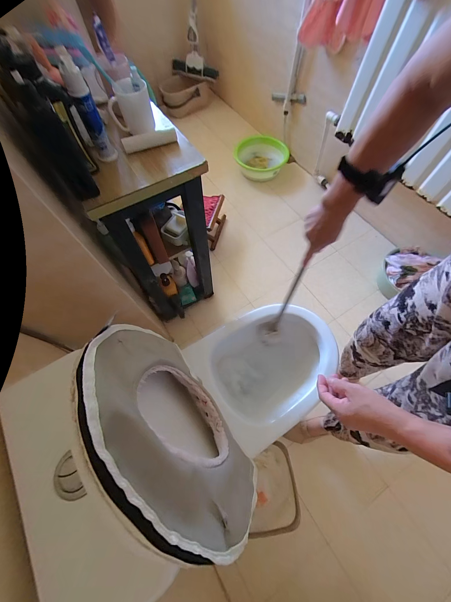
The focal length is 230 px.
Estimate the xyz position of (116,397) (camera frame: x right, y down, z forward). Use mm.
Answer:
(-114, 101, 244)

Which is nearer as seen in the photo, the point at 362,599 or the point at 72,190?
the point at 72,190

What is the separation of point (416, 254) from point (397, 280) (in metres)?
0.16

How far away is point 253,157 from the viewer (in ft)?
4.85

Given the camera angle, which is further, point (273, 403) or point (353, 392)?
point (273, 403)

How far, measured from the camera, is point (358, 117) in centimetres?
102.7

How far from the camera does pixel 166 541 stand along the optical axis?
19.5 centimetres

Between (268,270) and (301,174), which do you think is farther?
(301,174)

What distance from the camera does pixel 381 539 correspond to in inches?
33.04

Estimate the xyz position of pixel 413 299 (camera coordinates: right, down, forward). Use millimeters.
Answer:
(408, -3, 507)

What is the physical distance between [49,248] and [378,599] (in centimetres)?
150.3

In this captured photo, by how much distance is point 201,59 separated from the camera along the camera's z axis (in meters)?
1.62

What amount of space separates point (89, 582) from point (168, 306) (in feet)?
2.78

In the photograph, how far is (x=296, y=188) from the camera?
4.844 ft

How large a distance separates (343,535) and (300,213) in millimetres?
1489

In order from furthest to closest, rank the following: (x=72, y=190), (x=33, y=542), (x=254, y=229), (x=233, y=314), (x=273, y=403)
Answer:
(x=254, y=229) → (x=233, y=314) → (x=273, y=403) → (x=72, y=190) → (x=33, y=542)

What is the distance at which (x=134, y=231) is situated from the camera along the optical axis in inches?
27.89

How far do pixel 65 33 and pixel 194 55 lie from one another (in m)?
1.51

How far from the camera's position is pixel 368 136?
1.120ft

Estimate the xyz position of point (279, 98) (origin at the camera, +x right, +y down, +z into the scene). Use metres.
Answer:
(0.320, -1.207, 1.395)

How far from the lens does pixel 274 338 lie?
768mm

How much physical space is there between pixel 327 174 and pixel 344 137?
285 mm

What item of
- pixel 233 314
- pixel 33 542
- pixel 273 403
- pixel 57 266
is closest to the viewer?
pixel 33 542
